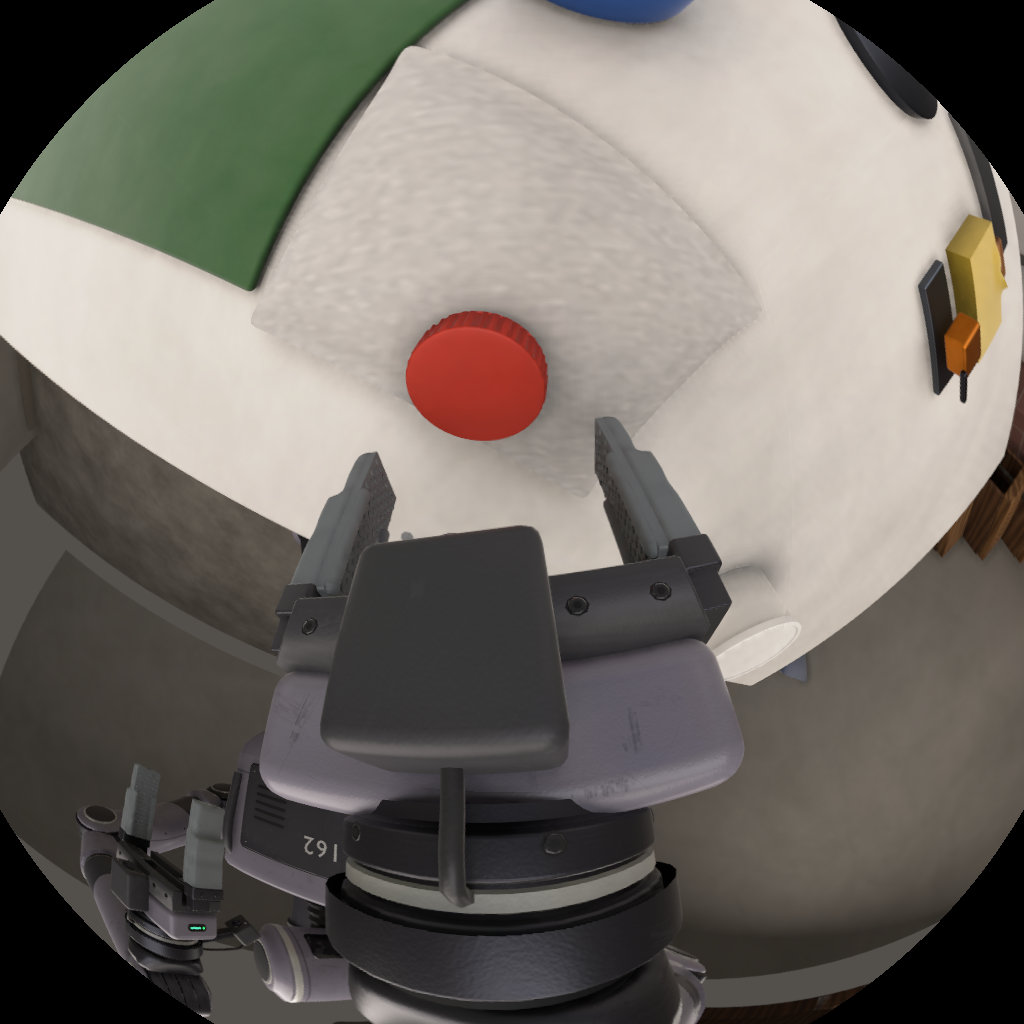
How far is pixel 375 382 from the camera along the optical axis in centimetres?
16.2

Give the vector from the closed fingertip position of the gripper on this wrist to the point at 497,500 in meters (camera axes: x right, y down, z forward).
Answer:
(0.001, 0.016, 0.082)

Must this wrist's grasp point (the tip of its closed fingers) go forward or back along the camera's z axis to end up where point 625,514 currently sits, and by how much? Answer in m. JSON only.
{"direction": "back", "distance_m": 0.039}

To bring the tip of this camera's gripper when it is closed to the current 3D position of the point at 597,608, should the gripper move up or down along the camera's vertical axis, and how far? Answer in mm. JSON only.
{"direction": "down", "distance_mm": 42}

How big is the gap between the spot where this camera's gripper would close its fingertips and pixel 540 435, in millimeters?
38

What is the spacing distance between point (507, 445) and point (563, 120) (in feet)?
0.554

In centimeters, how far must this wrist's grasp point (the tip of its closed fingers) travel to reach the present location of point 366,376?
7.6

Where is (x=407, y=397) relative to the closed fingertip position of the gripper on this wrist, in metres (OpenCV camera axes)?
(-0.042, -0.035, 0.013)

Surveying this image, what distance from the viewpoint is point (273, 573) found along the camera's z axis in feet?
5.147

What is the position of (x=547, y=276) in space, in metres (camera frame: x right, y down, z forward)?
(0.014, -0.093, 0.119)

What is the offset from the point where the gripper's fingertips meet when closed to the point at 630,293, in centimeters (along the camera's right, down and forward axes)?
(6.1, -6.9, -3.0)

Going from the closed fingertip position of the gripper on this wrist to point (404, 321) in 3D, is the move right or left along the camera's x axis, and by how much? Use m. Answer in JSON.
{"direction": "left", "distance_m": 0.035}

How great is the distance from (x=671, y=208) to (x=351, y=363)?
17.0cm

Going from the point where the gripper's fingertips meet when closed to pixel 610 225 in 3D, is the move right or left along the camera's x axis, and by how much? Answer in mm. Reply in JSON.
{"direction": "right", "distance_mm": 50}

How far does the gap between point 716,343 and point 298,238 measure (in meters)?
0.208

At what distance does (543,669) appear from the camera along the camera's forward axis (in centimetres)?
3.9

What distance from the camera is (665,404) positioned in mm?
195

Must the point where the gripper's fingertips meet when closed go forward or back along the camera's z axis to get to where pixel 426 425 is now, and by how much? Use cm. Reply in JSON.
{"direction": "forward", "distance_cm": 4.2}

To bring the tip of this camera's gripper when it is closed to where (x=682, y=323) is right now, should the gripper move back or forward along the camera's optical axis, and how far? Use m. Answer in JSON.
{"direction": "back", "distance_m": 0.019}

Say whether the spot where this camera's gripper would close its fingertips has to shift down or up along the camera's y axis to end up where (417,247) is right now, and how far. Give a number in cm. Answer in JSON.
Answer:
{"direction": "up", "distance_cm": 7.9}
